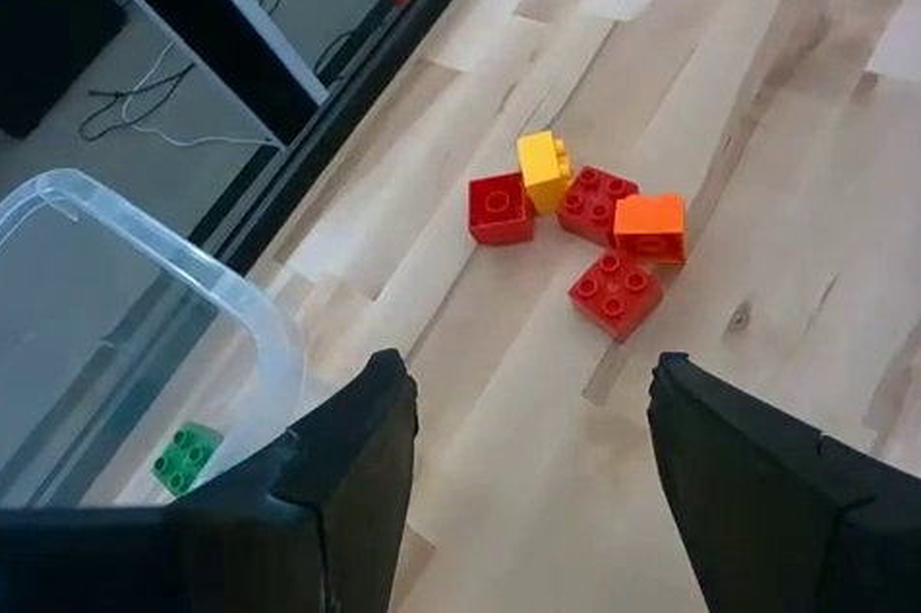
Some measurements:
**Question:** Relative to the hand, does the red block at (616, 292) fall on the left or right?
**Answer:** Right, that's it.

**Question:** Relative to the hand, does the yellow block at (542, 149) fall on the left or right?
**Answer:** Right, that's it.

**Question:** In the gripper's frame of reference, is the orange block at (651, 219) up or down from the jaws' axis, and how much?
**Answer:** Shift 2.2 centimeters down.

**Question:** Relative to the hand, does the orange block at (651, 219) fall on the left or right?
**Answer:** Right, that's it.

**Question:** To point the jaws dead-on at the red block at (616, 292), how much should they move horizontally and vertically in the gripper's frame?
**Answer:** Move 5.5 centimeters right and 5.6 centimeters down.

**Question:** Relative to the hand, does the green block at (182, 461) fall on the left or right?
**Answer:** Left, that's it.

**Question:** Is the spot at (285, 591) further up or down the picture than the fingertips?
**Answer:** The spot at (285, 591) is further down in the picture.

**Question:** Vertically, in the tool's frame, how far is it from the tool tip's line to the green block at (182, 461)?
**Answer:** The green block at (182, 461) is 15.3 centimeters down.

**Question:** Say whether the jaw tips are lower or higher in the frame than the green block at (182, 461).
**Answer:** In the frame, the jaw tips appear higher than the green block at (182, 461).

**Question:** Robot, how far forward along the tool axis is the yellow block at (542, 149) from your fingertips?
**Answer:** 23.8 centimeters.

